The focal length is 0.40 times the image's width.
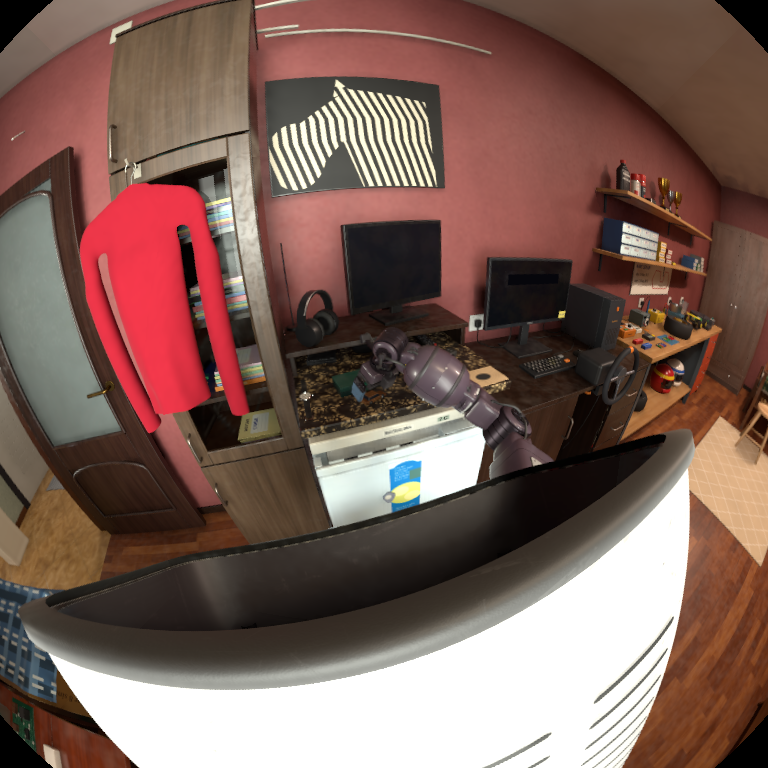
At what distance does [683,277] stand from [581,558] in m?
3.925

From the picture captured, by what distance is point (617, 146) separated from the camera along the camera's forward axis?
3.755ft

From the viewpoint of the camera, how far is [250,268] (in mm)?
718

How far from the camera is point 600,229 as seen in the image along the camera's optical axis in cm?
142.6

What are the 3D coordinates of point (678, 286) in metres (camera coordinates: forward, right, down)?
(2.042, 3.123, -1.034)

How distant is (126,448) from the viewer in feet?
3.534

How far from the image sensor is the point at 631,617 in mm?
62

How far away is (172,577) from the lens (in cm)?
16.2

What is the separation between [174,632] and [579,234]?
205.3cm

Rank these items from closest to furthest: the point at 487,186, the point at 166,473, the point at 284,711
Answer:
the point at 284,711 < the point at 487,186 < the point at 166,473

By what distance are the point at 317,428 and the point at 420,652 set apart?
30.04 inches

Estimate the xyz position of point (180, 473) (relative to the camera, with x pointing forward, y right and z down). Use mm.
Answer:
(1368, -1115, 490)

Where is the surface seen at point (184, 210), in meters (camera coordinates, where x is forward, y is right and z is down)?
(0.541, -0.480, -0.417)

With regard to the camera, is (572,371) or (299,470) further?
(572,371)

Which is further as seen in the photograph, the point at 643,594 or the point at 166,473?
the point at 166,473

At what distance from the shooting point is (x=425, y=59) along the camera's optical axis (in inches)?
29.71

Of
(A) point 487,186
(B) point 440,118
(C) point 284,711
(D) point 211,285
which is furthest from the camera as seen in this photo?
(A) point 487,186

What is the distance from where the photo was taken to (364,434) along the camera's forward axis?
80.9cm

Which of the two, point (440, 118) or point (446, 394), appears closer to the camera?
point (446, 394)

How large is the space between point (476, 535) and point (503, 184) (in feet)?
4.864

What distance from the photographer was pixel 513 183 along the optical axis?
3.799 ft

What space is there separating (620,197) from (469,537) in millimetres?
2182

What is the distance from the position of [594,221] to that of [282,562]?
215.0 cm
